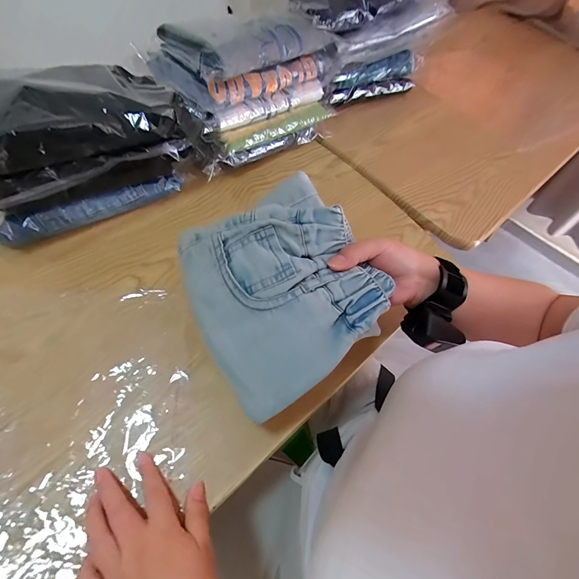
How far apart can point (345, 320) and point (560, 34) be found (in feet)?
4.85

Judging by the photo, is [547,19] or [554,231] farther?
[554,231]

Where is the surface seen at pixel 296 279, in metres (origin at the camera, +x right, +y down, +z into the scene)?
(0.006, -0.009, 0.285)

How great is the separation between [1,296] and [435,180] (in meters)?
0.68

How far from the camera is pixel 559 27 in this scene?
1.06m

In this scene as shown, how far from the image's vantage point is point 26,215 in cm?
39.5

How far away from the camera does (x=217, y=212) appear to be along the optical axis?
1.645 feet

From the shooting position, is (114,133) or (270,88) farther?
(270,88)

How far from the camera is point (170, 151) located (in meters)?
0.45

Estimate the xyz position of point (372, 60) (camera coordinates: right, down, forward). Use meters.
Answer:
(0.165, -0.458, 0.631)

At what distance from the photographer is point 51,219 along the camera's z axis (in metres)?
0.41

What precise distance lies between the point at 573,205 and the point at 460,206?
124.6cm

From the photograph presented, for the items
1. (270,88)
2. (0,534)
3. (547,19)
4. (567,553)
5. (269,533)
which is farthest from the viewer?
(547,19)

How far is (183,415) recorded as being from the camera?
1.107 ft

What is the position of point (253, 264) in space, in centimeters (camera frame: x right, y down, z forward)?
(-3.3, -2.2, 28.6)

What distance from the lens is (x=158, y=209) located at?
0.48m

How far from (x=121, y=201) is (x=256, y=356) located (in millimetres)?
328

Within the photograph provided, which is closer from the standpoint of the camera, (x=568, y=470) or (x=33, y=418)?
(x=568, y=470)

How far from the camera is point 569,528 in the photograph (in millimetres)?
145

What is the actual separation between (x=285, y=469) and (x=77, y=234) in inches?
19.07

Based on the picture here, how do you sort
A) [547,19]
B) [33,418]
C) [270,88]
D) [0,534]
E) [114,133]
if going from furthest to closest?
[547,19], [270,88], [114,133], [33,418], [0,534]

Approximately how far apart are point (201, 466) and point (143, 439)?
6.5 cm

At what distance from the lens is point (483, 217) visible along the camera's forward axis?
55.9cm
